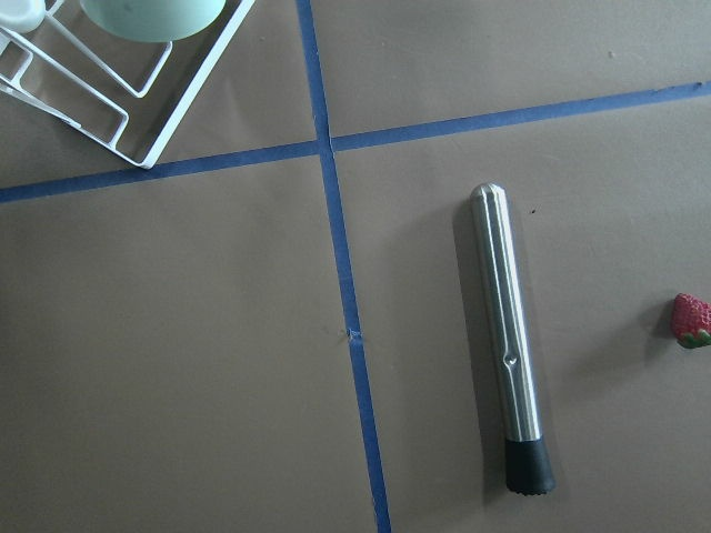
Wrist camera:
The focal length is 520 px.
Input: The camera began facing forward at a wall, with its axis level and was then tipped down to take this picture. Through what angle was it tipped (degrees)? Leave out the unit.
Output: 89
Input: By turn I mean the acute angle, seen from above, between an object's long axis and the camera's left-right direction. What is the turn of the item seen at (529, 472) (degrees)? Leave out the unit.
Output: 83
